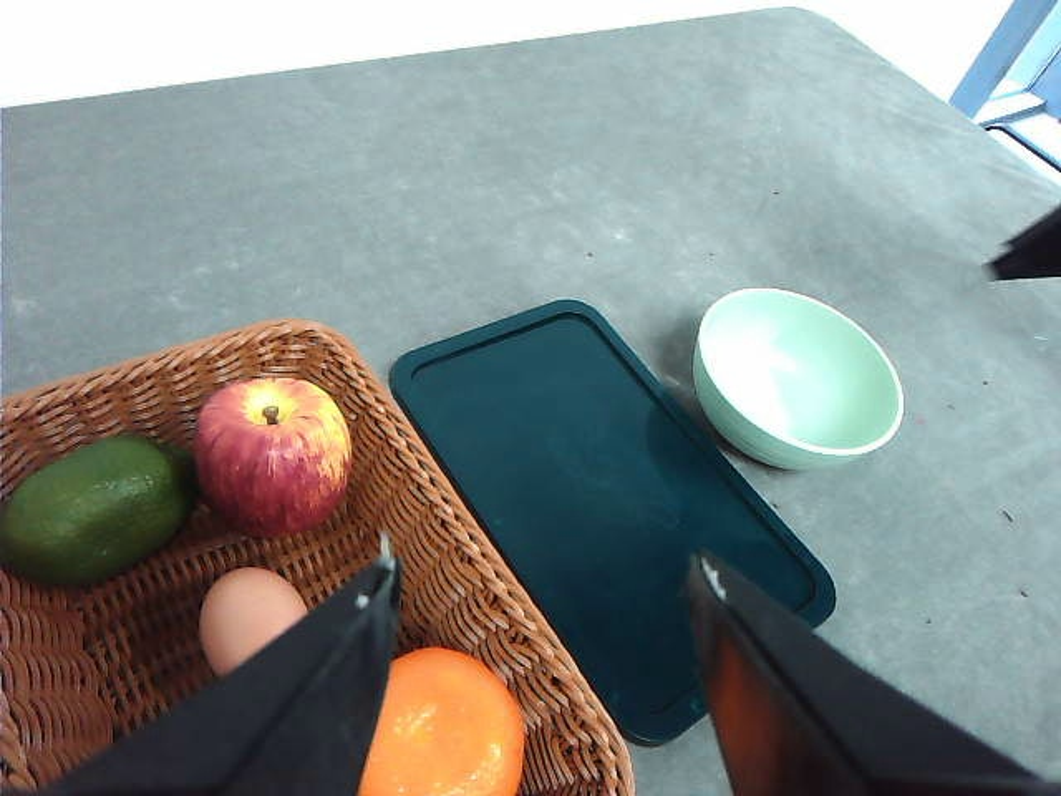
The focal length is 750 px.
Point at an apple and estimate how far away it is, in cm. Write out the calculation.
Position in the image: (271, 435)
Edge pixels: (272, 378), (272, 534)
Apparent size = 534 - 378 = 156 px
Actual size ~ 7.4 cm
Depth = focal length * actual size / apparent size = 750 * 7.4 / 156 = 35.6 cm
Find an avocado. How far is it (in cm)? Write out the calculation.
Position in the image: (111, 501)
Edge pixels: (66, 456), (127, 566)
Apparent size = sqrt((127 - 66)**2 + (566 - 456)**2) = 126 px
Actual size ~ 5.5 cm
Depth = focal length * actual size / apparent size = 750 * 5.5 / 126 = 32.7 cm
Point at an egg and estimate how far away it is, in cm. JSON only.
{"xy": [249, 606], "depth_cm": 32.2}
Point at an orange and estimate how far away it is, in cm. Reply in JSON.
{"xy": [448, 738], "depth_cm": 28.7}
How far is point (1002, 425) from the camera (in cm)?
57.8
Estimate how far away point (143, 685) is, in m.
0.33
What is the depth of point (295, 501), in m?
0.35
